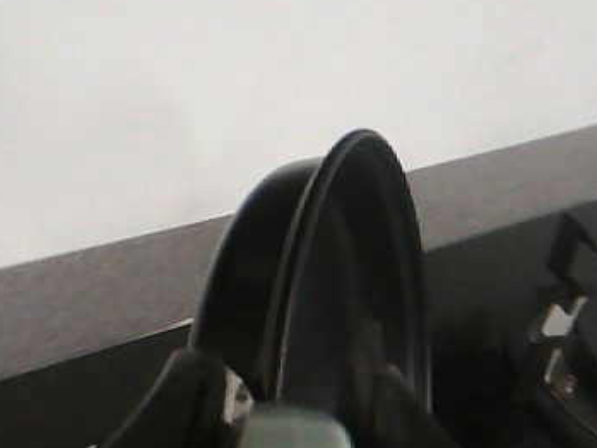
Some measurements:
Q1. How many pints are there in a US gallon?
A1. There are 8 pints in a US gallon.

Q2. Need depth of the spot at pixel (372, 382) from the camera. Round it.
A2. ~11cm

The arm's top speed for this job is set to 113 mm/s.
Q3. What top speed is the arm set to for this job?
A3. 113 mm/s

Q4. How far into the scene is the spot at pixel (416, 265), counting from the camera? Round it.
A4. ~26cm

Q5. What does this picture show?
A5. It shows a dark, round-rimmed object tilted up on its edge in front of a gripper, with a grey-brown strip and a pale wall behind it.

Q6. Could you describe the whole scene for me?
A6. A dark, round-rimmed object stands tilted near the middle, with the blurry fingers of a gripper at the bottom edge. Behind it are a black surface, a speckled grey-brown strip and a plain pale wall. On the right, there are some dark parts with shiny highlights.

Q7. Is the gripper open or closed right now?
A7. The gripper looks open, with its two dark fingers apart at the bottom of the view, though the blur makes it hard to tell if it's holding anything.

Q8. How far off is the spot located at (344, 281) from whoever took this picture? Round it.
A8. ~24cm

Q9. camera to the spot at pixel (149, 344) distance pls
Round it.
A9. ~53cm

